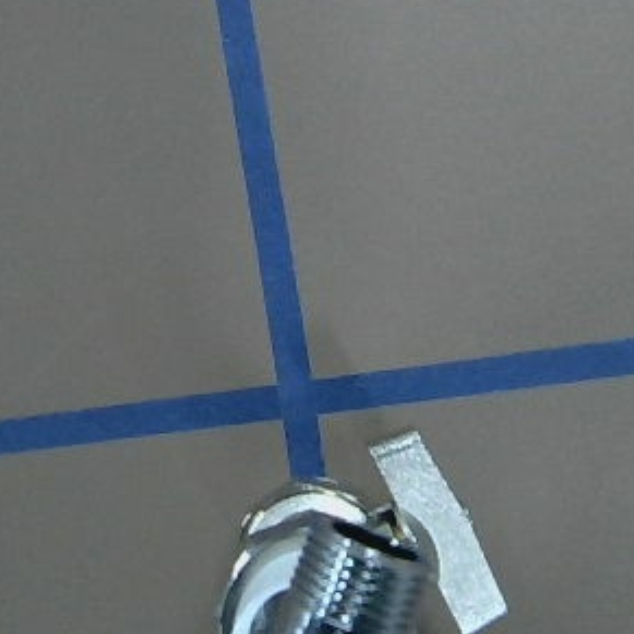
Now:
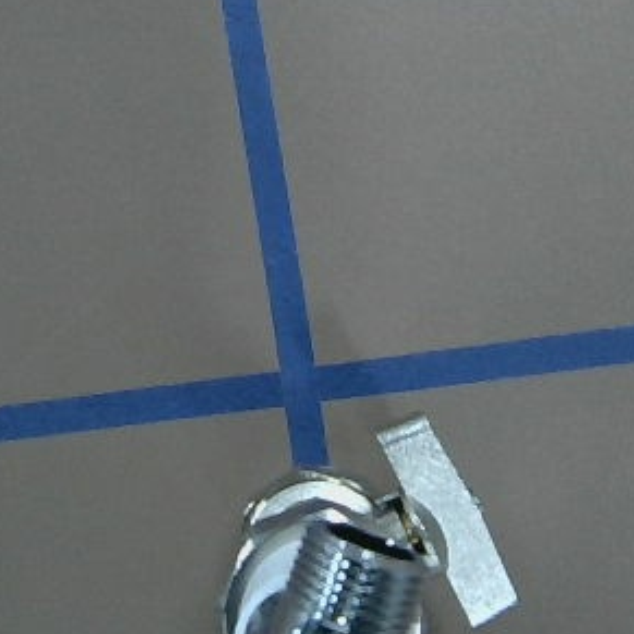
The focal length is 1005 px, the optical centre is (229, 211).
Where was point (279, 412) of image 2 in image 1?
[277, 425]
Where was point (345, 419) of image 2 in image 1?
[341, 432]
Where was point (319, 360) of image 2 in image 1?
[316, 374]
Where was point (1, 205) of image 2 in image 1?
[4, 223]
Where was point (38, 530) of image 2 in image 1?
[41, 540]
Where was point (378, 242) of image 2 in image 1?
[372, 258]
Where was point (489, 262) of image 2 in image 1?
[481, 277]
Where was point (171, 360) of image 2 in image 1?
[170, 374]
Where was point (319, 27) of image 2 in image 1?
[314, 48]
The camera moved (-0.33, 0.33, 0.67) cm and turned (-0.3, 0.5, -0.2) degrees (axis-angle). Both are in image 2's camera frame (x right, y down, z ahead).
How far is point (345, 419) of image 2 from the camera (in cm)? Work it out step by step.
Same point in image 1: (341, 432)
Lens distortion: small
Corrected for the turn = (341, 432) rotated by (0.3, -0.5, 0.2) degrees = (331, 427)
Parallax in x = 331 - 345 = -14 px
Pixels from centre = 331 - 229 = 102 px
Depth = (focal length × move right - pixels from centre × move ahead) / parallax = (1005 × (-0.33) - 102 × 0.67) / (-14) = (-331.65 - 68.34) / (-14) = -399.99 / (-14) = 28.6 cm
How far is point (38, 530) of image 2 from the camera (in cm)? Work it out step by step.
Same point in image 1: (41, 540)
Lens distortion: small
Corrected for the turn = (41, 540) rotated by (0.3, -0.5, 0.2) degrees = (31, 534)
Parallax in x = 31 - 38 = -7 px, too small to triangulate
Depth ≈ 28.8 cm
